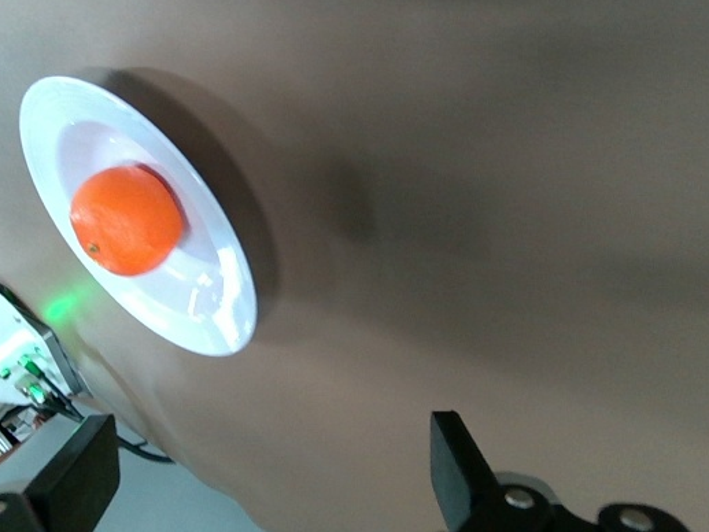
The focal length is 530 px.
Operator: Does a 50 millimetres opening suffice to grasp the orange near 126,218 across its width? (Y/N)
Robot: N
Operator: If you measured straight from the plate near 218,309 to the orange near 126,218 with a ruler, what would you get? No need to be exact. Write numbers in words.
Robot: ninety-one millimetres
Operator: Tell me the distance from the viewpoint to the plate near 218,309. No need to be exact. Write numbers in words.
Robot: three hundred seventy-four millimetres
